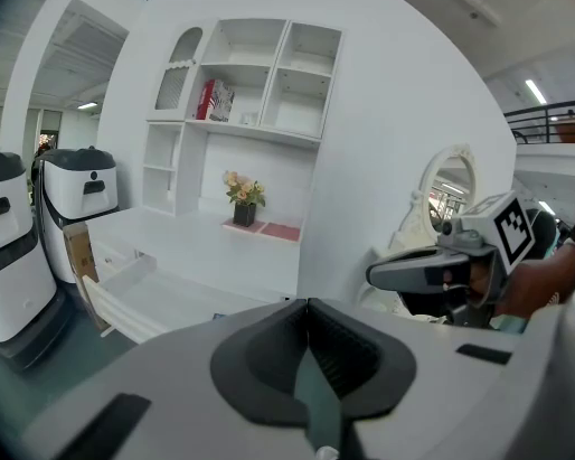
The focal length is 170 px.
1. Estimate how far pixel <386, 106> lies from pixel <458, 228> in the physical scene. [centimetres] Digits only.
109.1
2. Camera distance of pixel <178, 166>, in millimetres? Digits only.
809
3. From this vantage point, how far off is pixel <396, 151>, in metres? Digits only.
0.871
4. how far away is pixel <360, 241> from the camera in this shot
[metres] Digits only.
1.070
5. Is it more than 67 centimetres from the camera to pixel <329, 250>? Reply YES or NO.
YES
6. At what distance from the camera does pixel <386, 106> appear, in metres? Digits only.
0.791
